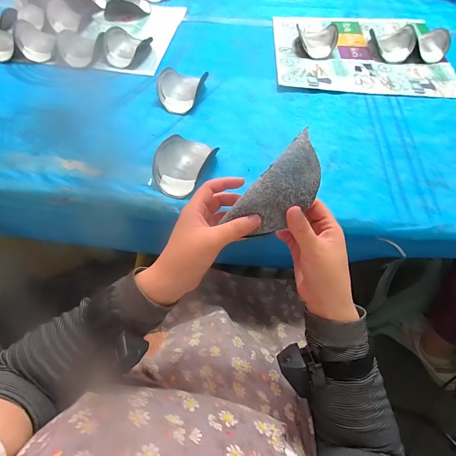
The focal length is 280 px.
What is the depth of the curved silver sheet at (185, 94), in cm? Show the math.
Edge pixels: (156, 81), (205, 81)
Actual size ≈ 11.3 cm
Size in pixels = 205 - 156 = 49 px
Depth = focal length × actual size / size in pixels = 280 × 11.3 / 49 = 64.6 cm
